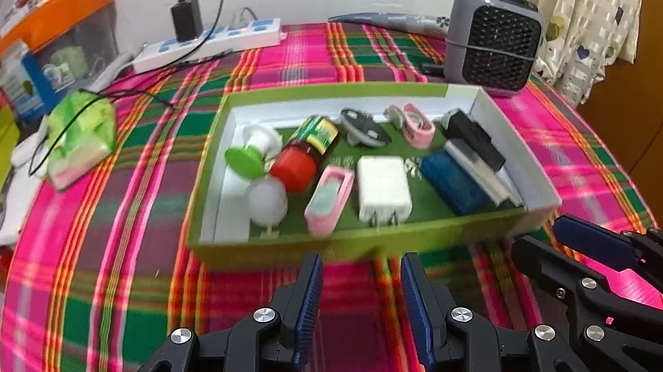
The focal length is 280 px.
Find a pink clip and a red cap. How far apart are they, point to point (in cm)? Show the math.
Pink clip: at (326, 206), depth ≈ 16.3 cm
Red cap: at (295, 167), depth ≈ 17.4 cm
Offset across the image ≈ 3.1 cm
Depth offset = 17.4 - 16.3 = 1.1 cm
Straight-line distance = √(offset across the image² + depth offset²) = √(3.1² + 1.1²) = 3.3 cm
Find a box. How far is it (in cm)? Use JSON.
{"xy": [231, 231], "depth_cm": 16.9}
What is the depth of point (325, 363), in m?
0.13
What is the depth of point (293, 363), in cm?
6.5
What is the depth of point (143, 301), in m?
0.13
